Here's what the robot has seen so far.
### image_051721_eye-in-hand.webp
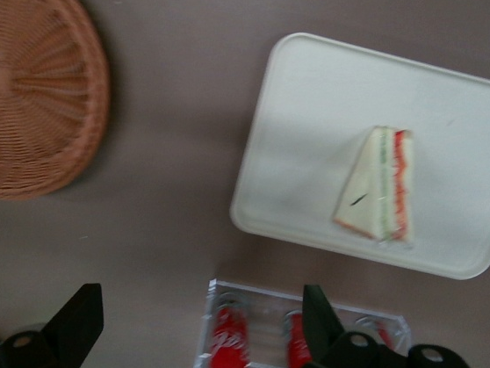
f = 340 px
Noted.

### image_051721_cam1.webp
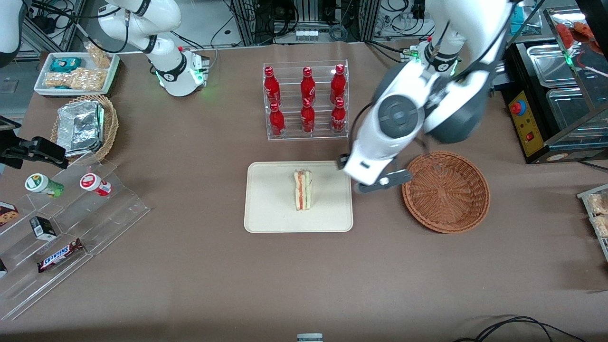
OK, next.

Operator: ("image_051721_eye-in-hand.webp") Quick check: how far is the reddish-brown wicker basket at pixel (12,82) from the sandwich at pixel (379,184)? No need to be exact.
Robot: About 46 centimeters.
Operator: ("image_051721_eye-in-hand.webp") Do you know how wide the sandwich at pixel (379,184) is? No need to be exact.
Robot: Roughly 8 centimeters.
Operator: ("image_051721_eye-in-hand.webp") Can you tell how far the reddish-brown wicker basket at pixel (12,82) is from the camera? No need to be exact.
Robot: I'd estimate 42 centimeters.
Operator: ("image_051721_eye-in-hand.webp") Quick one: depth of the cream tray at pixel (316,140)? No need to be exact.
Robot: Maybe 44 centimeters.
